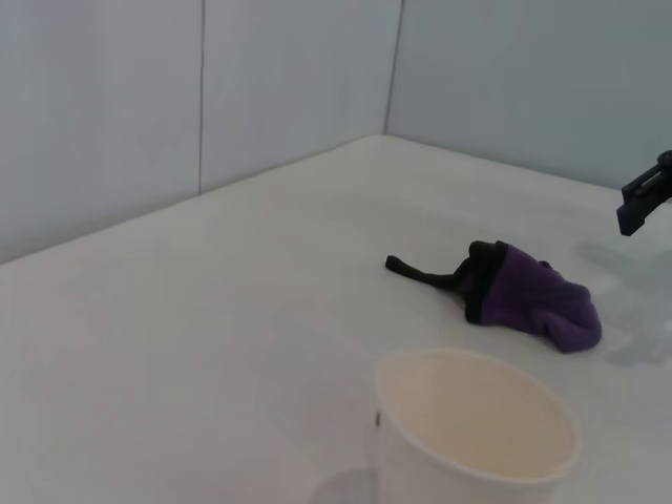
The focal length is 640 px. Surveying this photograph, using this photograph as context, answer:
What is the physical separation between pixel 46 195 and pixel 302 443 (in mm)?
289

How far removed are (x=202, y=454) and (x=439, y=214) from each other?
0.416 m

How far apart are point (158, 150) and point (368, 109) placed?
15.47 inches

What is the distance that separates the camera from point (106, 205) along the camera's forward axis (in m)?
0.539

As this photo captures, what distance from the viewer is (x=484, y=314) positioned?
0.462 metres

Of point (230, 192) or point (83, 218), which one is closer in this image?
point (83, 218)

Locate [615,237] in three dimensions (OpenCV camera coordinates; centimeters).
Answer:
(29.6, -1.8, 66.7)

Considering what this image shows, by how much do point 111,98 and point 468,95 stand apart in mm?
522

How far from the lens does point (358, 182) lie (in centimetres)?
73.1

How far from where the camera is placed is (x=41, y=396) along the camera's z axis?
0.340 metres

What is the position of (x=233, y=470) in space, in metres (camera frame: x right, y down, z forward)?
(-0.046, 0.104, 0.309)

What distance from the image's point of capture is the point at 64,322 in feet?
1.325

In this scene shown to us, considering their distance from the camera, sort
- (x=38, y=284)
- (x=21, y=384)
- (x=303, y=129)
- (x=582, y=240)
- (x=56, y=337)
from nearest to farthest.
(x=21, y=384) → (x=56, y=337) → (x=38, y=284) → (x=582, y=240) → (x=303, y=129)

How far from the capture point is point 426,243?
1.950ft

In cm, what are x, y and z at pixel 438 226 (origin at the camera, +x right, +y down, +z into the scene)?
(10.8, -2.9, 63.4)

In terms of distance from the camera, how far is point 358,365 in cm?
40.1

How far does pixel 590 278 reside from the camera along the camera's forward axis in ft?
1.853

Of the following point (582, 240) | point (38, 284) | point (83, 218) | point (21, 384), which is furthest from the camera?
point (582, 240)

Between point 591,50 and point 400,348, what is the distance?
551 millimetres

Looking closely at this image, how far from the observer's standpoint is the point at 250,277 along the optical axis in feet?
1.605

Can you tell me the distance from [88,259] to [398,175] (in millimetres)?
402

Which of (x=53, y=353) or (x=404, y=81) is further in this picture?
(x=404, y=81)

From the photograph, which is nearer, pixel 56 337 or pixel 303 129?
pixel 56 337
